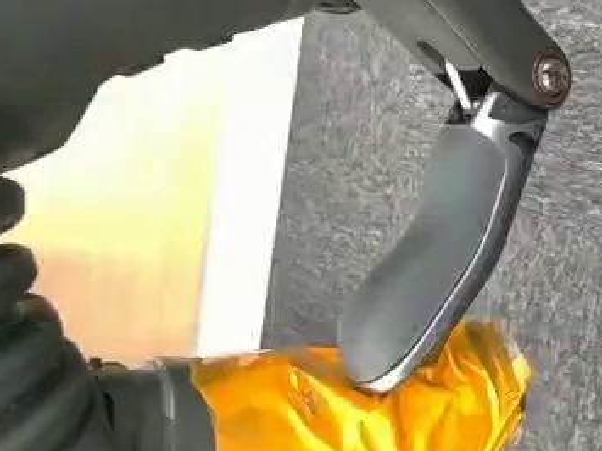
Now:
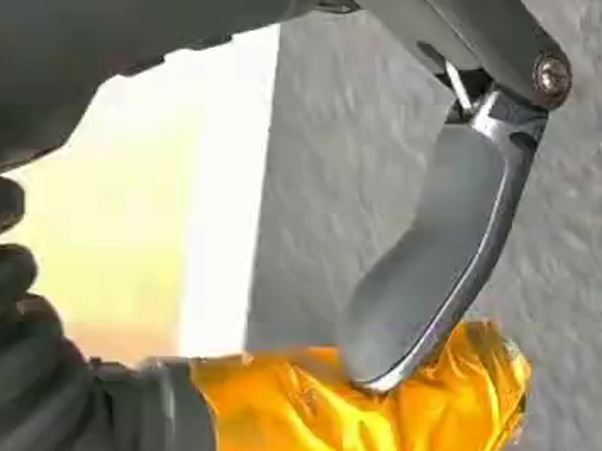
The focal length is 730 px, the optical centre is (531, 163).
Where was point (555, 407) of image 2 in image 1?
[572, 375]
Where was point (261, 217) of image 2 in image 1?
[283, 188]
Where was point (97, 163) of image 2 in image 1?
[124, 129]
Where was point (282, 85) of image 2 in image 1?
[307, 58]
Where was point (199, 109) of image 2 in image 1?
[224, 79]
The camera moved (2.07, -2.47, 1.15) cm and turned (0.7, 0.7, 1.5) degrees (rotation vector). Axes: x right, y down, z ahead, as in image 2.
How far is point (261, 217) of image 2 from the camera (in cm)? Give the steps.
Same point in image 1: (283, 188)
Lens distortion: small
Without the rotation = (283, 188) rotated by (-0.7, -0.7, -1.5) degrees = (274, 204)
Disparity in x = 274 - 261 = 13 px
Pixels from centre = 274 - 531 = -257 px
Depth = (focal length · move right - pixels from centre · move ahead) / disparity = (730 · 2.07 - (-257) · 1.15) / 13 = (1511.1 - (-295.55)) / 13 = 1806.65 / 13 = 139.0 cm
